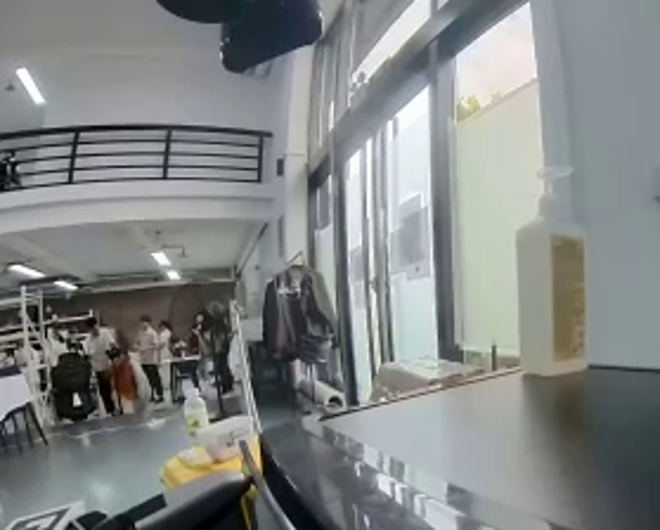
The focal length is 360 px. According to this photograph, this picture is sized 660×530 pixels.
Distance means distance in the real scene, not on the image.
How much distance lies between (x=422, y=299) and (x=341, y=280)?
1311 mm

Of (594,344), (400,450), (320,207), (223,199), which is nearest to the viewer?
(400,450)

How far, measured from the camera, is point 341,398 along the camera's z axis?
3260 mm

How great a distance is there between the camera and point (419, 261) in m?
2.151

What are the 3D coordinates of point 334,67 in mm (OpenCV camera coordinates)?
(-73, -2284, 4271)

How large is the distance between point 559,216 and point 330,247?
3.565 m

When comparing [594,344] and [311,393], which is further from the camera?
[311,393]

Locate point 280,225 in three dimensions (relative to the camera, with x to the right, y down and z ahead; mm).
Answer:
(-607, -476, 4749)

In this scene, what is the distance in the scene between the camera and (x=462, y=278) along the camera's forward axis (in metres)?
1.783

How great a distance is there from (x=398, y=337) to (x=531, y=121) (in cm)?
158.9

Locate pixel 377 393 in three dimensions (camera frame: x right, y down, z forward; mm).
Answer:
(189, 576, 1566)

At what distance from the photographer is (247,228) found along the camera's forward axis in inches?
248.77

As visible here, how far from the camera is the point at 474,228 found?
1.705 meters

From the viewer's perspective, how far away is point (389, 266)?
8.287 ft

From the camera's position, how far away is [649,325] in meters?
0.576

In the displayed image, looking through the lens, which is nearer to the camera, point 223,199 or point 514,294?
point 514,294

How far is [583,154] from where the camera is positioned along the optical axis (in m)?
0.791

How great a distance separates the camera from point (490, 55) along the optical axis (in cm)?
166.4

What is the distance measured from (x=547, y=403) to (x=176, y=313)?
255.86 inches

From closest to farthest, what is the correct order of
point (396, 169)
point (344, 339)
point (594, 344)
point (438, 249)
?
1. point (594, 344)
2. point (438, 249)
3. point (396, 169)
4. point (344, 339)

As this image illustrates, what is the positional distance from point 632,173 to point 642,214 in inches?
4.16

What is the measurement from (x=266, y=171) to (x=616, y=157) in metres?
5.348

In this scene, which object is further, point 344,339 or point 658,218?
point 344,339
